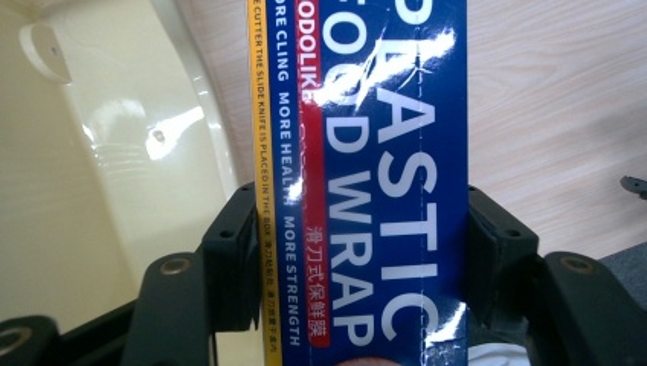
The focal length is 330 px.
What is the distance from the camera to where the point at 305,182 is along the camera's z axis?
0.080 meters

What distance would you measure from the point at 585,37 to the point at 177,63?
0.439 metres

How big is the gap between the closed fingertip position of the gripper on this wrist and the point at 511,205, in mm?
341

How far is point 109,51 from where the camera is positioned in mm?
309

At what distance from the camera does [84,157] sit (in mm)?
310

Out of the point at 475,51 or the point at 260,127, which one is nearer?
the point at 260,127

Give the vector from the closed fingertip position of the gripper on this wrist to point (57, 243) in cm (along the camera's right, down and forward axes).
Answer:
(-21.4, 3.9, 13.9)

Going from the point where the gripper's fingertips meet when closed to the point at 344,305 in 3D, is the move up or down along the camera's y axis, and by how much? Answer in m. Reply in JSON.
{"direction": "down", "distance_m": 0.023}

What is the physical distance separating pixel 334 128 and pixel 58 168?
0.298 metres

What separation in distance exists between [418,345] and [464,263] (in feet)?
0.078

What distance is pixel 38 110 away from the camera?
0.898ft

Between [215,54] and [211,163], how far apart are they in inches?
4.22

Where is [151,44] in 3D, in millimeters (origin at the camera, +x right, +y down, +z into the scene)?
(-163, -132, 313)

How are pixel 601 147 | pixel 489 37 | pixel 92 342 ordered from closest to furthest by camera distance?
pixel 92 342 < pixel 489 37 < pixel 601 147

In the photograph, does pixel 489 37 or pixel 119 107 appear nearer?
pixel 119 107

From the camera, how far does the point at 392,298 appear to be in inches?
3.23

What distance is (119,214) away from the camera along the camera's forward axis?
326mm

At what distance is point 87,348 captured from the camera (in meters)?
0.062

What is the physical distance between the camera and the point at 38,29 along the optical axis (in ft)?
0.951

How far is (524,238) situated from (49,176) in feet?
1.072

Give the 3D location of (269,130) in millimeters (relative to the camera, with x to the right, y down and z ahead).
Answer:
(-13, -13, 79)

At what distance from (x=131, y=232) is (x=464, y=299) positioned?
336 mm

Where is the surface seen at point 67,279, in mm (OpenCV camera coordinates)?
(-196, 74, 252)

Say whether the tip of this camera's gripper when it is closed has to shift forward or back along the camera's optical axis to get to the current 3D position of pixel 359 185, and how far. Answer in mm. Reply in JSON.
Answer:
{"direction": "back", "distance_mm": 33}

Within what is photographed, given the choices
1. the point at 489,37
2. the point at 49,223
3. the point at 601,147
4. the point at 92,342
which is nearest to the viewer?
the point at 92,342

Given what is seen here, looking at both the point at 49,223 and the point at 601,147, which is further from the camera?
the point at 601,147

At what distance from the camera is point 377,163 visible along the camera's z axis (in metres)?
0.080
